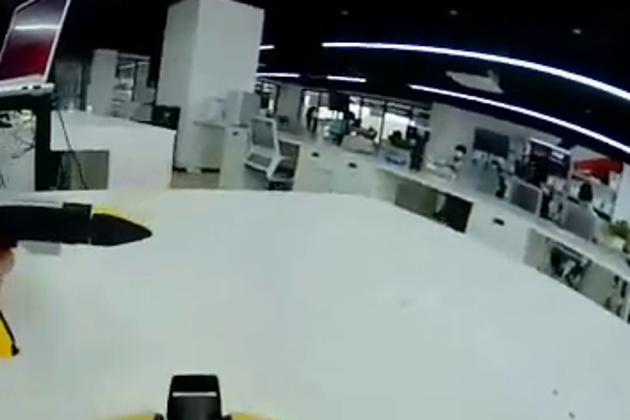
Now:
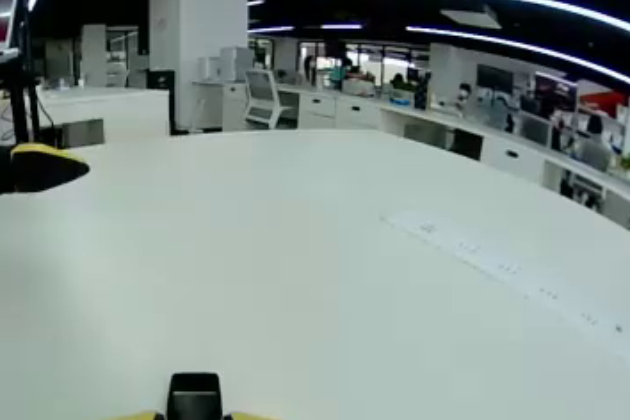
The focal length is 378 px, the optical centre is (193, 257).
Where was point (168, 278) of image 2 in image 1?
[211, 330]
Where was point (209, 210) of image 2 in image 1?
[234, 272]
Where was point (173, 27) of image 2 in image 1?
[185, 64]
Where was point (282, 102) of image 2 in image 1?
[282, 151]
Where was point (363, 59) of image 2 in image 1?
[365, 113]
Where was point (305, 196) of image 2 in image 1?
[311, 265]
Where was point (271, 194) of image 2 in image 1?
[283, 261]
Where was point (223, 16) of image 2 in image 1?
[234, 59]
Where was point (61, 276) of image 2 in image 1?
[124, 319]
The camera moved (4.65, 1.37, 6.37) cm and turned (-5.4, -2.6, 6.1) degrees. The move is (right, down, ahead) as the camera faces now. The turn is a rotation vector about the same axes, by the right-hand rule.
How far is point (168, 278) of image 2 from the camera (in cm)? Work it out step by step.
Same point in image 1: (211, 330)
Lens distortion: small
Corrected for the turn = (211, 330) rotated by (5.4, 2.6, -6.1) degrees = (234, 291)
Disparity in x = 234 − 168 = 66 px
Pixels from centre = 234 − 193 = 41 px
Depth = (focal length × move right − pixels from centre × move ahead) ÷ disparity = (378 × 4.65 − 41 × 6.37) ÷ 66 = (1757.7 − 261.17) ÷ 66 = 1496.53 ÷ 66 = 22.7 cm
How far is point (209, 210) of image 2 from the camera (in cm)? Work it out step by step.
Same point in image 1: (234, 272)
Lens distortion: small
Corrected for the turn = (234, 272) rotated by (5.4, 2.6, -6.1) degrees = (251, 231)
Disparity in x = 251 − 209 = 42 px
Pixels from centre = 251 − 193 = 58 px
Depth = (focal length × move right − pixels from centre × move ahead) ÷ disparity = (378 × 4.65 − 58 × 6.37) ÷ 42 = (1757.7 − 369.46) ÷ 42 = 1388.24 ÷ 42 = 33.1 cm
